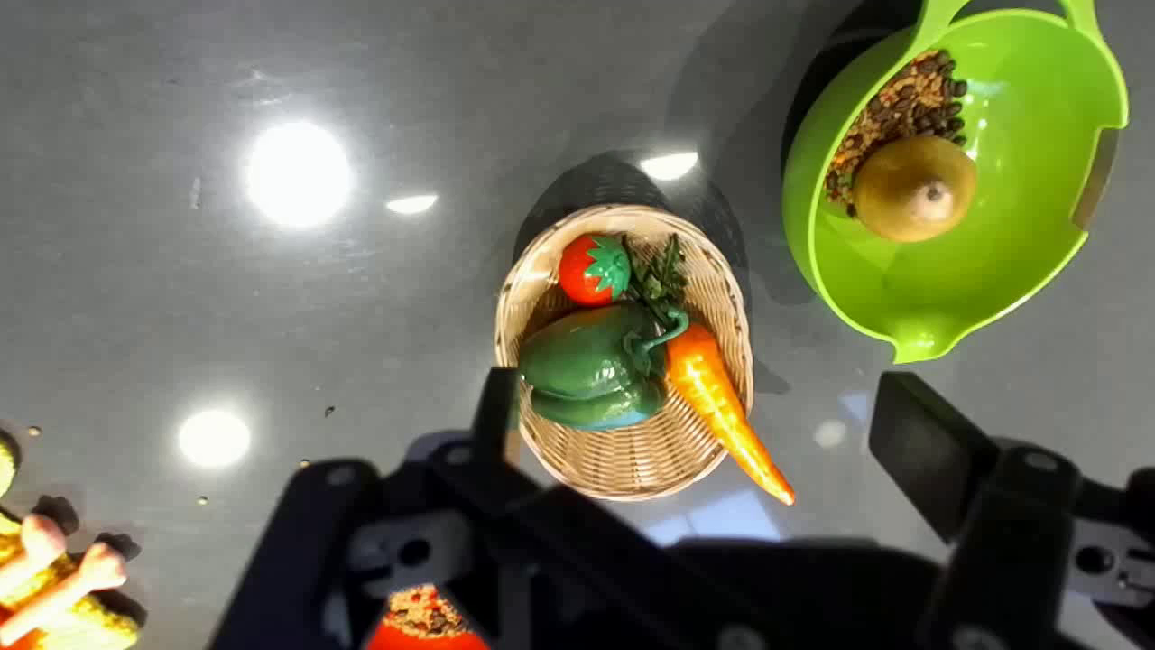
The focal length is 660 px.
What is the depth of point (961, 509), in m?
0.13
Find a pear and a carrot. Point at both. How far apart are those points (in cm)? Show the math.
Pear: pixel (916, 179), depth ≈ 36.8 cm
Carrot: pixel (699, 376), depth ≈ 43.7 cm
Difference in the image plane ≈ 15.7 cm
Depth difference = 43.7 - 36.8 = 6.9 cm
Total distance = sqrt(difference in the image plane^2 + depth difference^2) = sqrt(15.7^2 + 6.9^2) = 17.1 cm
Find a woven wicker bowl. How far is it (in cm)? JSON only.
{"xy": [632, 463], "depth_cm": 49.7}
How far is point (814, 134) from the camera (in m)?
0.37
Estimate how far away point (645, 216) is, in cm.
39.7
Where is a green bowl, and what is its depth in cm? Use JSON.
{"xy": [916, 294], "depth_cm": 45.3}
